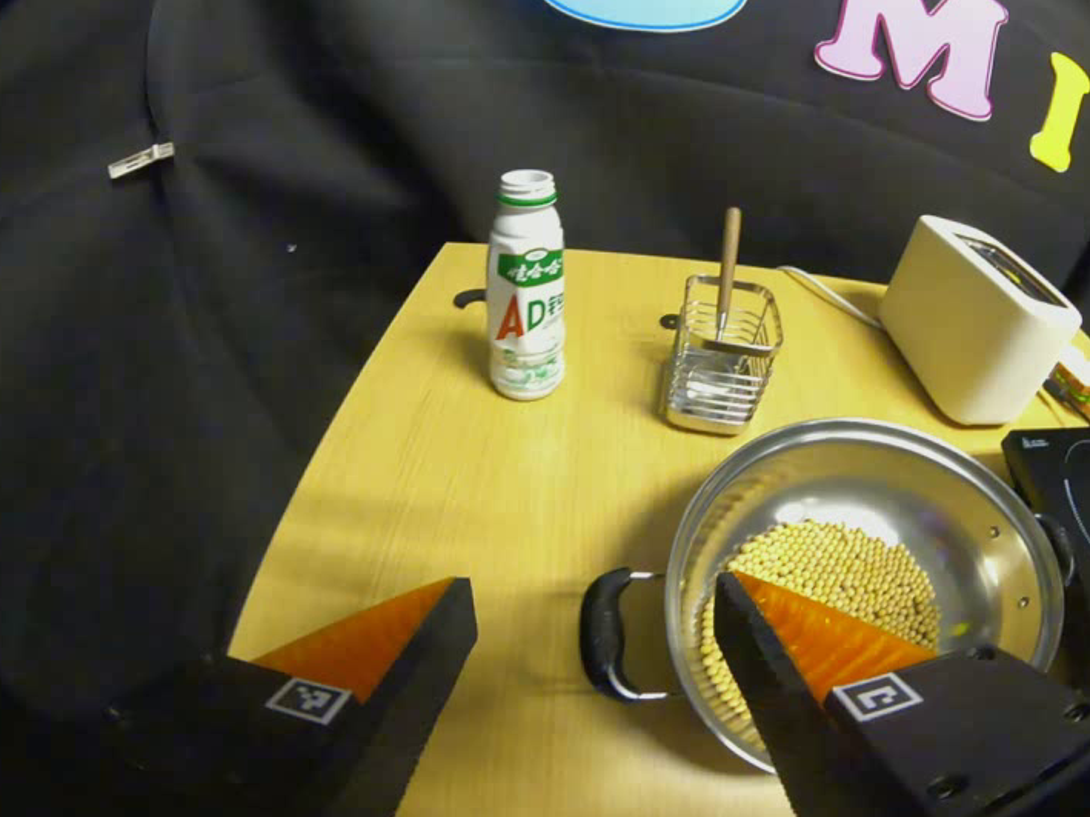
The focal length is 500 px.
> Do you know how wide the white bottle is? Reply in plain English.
Probably around 5.3cm.
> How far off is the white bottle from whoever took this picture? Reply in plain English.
31.3cm, roughly.
